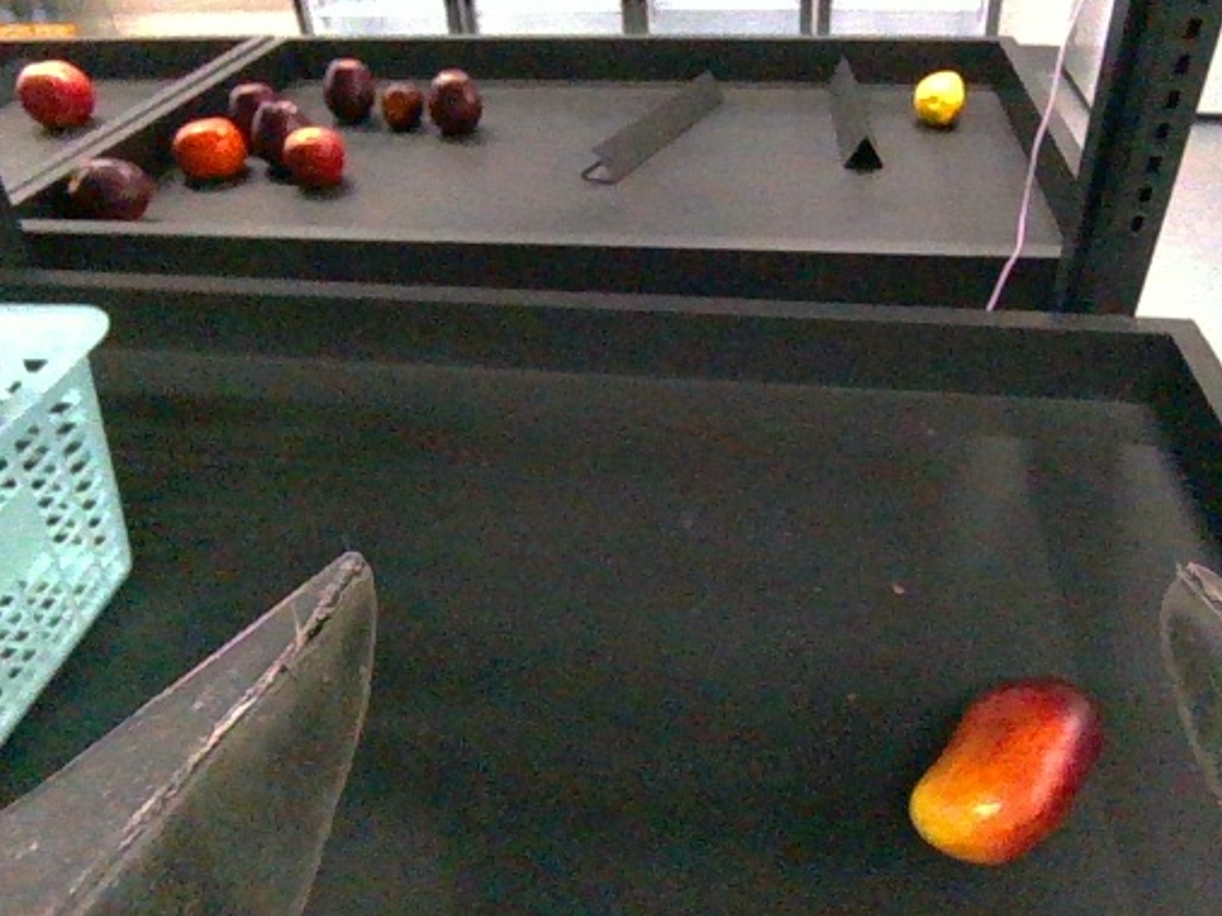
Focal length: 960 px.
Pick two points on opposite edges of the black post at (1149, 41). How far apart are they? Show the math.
Real size ≈ 6.9 cm
Edge pixels: (1112, 30), (1209, 60)
Apparent size = √((1209 - 1112)² + (60 - 30)²) = 102 px
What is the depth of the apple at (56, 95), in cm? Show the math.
Real size ≈ 9.8 cm
Edge pixels: (56, 61), (56, 128)
Apparent size = 128 - 61 = 67 px
Distance = focal length × real size / apparent size = 960 × 9.8 / 67 = 140.4 cm
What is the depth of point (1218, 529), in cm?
65.3
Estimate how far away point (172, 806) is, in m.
0.068
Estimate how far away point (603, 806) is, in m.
0.507
